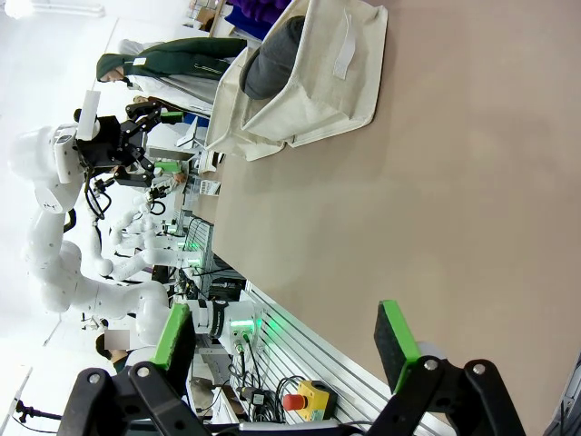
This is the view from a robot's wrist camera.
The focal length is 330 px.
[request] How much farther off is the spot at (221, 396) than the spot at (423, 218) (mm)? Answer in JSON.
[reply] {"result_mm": 892}
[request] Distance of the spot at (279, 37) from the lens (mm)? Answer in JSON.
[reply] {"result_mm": 435}
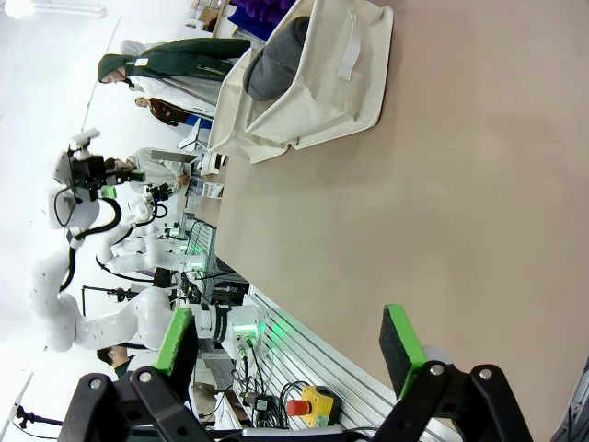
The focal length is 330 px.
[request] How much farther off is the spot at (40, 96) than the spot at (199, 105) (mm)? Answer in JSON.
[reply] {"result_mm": 1590}
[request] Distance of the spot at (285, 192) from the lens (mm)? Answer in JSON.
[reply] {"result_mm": 691}
